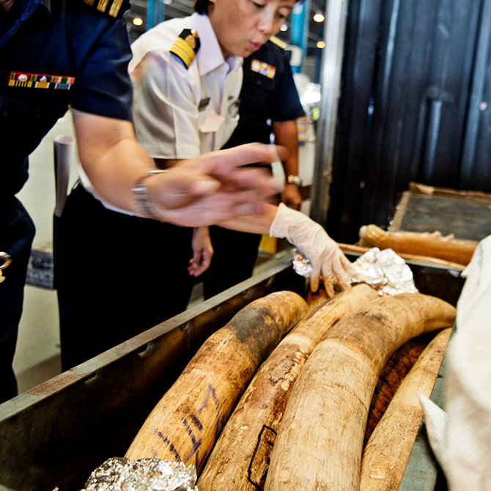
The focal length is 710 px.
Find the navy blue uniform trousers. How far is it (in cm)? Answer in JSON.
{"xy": [114, 276], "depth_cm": 154.4}
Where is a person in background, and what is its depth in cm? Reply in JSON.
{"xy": [259, 126], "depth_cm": 194.2}
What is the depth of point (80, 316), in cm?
155.1
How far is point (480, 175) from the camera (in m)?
2.447
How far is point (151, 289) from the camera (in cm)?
160.4
